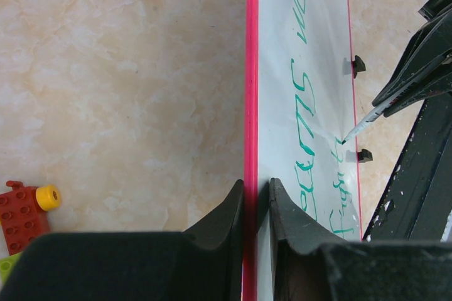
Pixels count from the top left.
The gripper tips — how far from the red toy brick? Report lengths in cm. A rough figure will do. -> About 28 cm.
